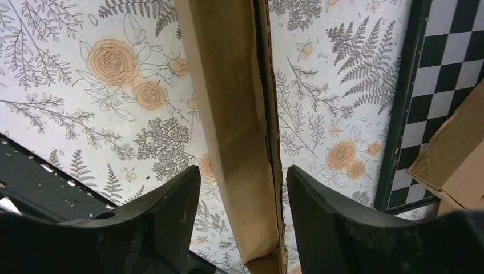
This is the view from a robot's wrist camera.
If the robot picked up the box located at [446, 168], which way would it have to carry it in the image to reach the chequered board located at [449, 71], down or up?
up
Do your fingertips sit right of the box located at [446, 168]?
No
Judging by the picture, is the chequered board located at [449, 71] right of the gripper or left of it?
right
Would a 0.076 metres advance of the gripper push its fingertips past the spot where they're even with the chequered board located at [449, 71]?
No
